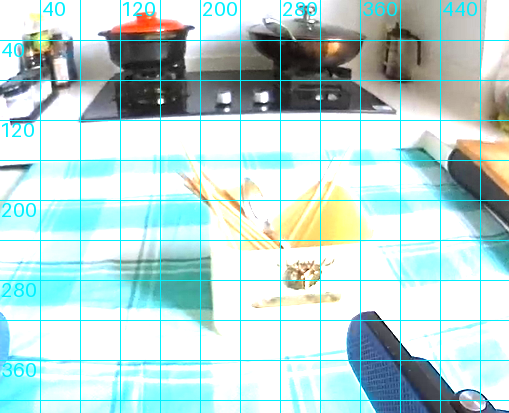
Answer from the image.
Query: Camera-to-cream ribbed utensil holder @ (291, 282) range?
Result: I'd estimate 0.385 m.
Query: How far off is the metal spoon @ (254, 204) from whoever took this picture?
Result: 0.441 m from the camera.
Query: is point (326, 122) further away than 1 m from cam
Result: no
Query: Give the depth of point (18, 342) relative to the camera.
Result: It's roughly 0.384 m from the lens.
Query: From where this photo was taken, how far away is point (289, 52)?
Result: Somewhere near 0.944 m.
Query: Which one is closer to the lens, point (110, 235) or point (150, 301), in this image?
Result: Point (150, 301) is closer.
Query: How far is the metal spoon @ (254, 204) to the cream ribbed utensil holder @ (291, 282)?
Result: Approximately 0.101 m.
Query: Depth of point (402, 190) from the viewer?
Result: The depth is 0.725 m.
